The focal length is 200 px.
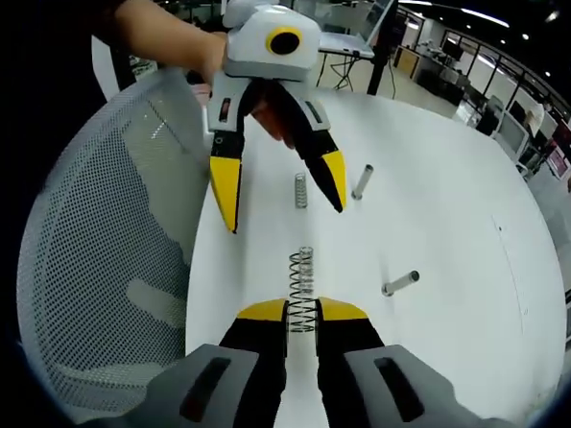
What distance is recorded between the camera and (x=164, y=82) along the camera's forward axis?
0.693 feet

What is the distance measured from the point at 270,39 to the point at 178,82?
0.220m

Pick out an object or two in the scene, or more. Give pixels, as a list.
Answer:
- held spring (302, 288)

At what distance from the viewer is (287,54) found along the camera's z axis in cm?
12.3

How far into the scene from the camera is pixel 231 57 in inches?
4.65

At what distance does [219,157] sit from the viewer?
126mm

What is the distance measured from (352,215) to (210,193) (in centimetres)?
19.9

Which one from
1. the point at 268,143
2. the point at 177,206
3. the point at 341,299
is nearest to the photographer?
the point at 341,299

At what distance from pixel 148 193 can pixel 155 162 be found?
0.043 meters

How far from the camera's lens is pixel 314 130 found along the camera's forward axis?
0.498 feet

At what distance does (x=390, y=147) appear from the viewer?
363mm

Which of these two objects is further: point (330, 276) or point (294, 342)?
point (330, 276)

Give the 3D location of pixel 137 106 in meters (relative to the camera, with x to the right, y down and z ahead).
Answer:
(-0.191, -0.136, 0.180)

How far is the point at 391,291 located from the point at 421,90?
4.976 metres

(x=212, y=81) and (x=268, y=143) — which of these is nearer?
(x=212, y=81)

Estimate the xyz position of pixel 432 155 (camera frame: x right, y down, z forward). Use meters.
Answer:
(0.339, -0.135, 0.368)

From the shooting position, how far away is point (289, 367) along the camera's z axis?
0.158 meters

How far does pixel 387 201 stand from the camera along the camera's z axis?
0.919ft
